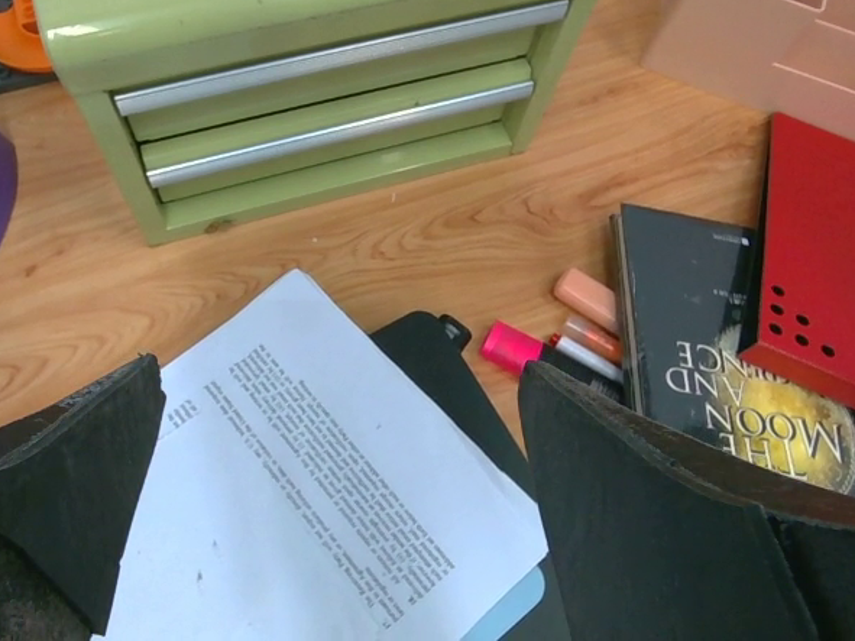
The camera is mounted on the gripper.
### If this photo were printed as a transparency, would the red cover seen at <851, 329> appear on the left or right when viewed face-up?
right

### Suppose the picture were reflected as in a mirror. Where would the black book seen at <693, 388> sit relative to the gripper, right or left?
left

